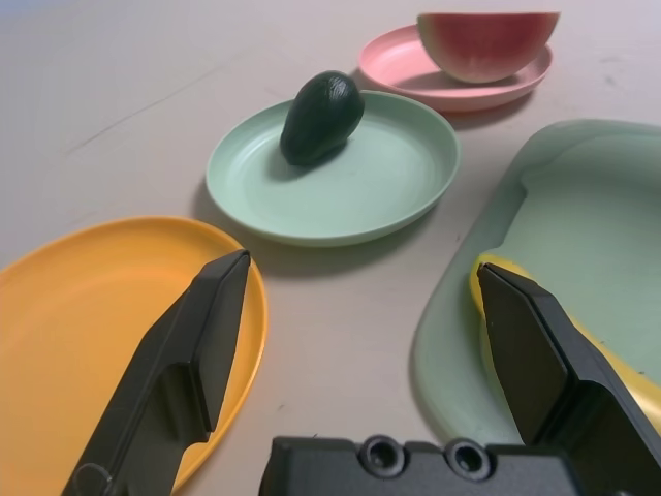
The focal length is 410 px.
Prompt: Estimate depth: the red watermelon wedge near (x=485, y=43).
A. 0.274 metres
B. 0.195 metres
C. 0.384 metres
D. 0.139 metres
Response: C.

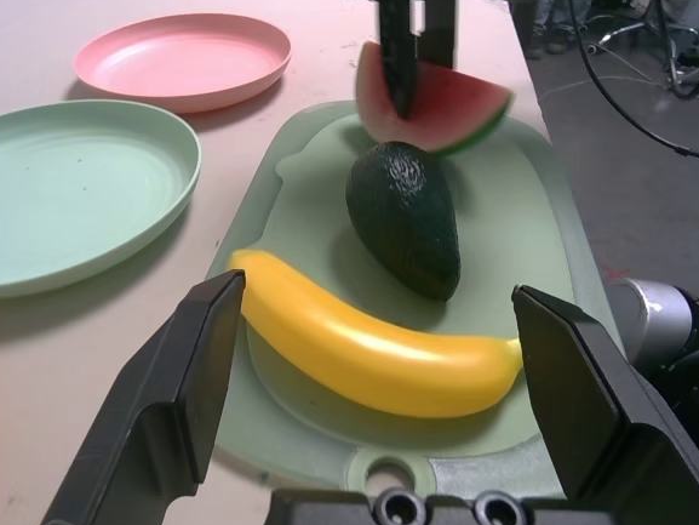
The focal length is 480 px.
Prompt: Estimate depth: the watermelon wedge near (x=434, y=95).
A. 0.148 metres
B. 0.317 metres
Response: B.

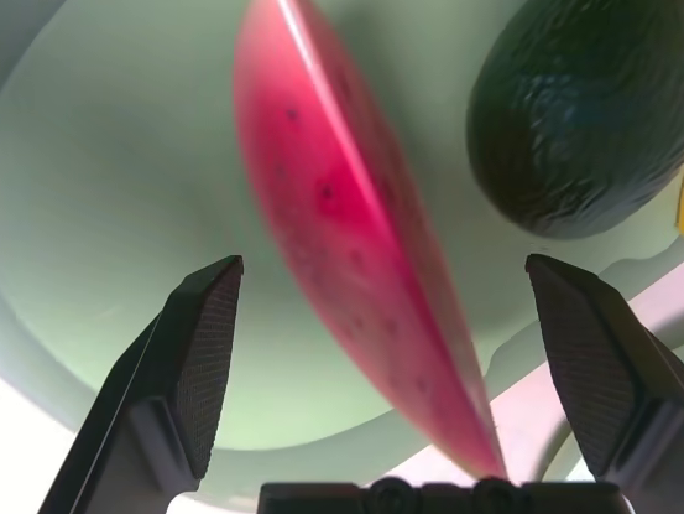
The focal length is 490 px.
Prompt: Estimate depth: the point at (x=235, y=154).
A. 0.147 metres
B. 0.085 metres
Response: A.

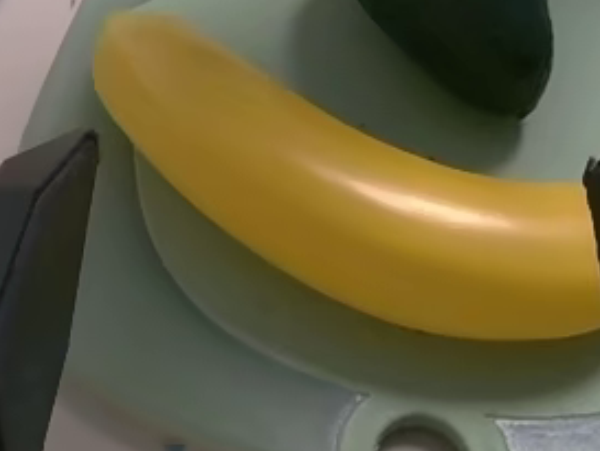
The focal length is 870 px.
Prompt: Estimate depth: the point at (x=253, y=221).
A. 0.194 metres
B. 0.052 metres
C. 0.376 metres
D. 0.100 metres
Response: A.

